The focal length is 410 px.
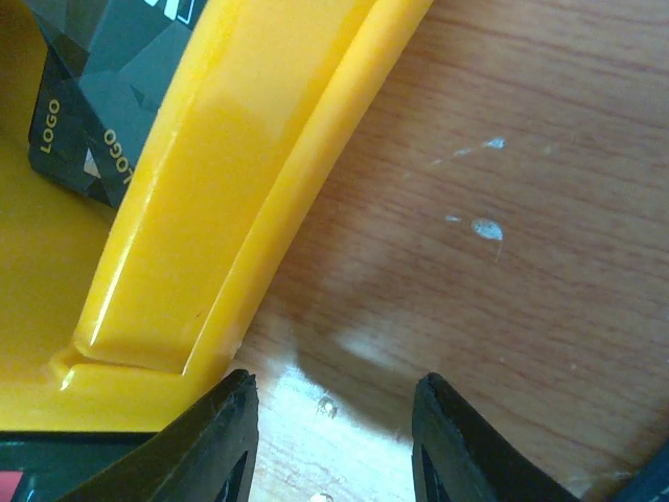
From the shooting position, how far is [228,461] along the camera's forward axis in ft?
0.247

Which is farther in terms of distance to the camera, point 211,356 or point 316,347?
point 316,347

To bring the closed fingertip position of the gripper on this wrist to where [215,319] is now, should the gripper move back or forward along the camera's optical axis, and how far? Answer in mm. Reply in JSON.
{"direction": "back", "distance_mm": 17}

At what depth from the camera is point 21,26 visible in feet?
0.393

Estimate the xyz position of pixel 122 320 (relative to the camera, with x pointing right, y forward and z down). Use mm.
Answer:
(-36, 69, 12)

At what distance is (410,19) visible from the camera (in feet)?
0.227

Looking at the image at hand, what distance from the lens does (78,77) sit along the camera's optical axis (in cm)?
10.6

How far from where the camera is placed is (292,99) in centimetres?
6.6

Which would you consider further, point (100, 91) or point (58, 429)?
point (100, 91)

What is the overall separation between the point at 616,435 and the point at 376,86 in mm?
85

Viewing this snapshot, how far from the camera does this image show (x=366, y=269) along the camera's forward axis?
0.325 feet

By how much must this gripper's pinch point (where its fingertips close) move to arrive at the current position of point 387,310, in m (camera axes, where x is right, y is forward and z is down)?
(0.011, 0.003, -0.018)

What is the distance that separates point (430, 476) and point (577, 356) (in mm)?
39

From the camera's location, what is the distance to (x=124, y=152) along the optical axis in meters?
0.103

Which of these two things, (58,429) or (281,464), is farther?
(281,464)

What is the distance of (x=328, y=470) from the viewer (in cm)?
10.9

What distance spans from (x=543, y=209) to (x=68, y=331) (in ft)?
0.316

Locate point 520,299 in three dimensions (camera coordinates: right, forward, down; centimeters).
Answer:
(4.0, 8.7, 1.1)

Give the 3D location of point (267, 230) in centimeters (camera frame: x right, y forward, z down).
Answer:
(-1.2, 7.5, -0.3)

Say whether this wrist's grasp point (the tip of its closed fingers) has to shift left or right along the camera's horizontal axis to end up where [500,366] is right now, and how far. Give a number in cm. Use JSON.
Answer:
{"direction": "right", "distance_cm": 3.5}

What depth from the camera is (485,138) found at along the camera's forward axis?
0.284ft

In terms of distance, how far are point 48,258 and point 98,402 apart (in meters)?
0.038

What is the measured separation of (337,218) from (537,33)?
57 mm

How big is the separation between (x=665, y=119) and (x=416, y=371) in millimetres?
71

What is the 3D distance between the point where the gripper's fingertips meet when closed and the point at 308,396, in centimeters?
1.7
